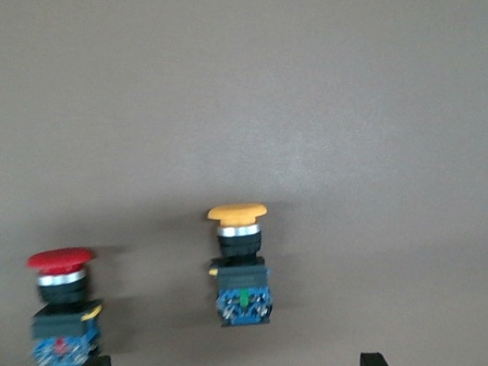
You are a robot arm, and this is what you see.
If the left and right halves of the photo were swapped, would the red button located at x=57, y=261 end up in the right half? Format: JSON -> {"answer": "yes"}
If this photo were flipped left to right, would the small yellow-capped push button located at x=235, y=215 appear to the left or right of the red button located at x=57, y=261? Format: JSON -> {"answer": "left"}
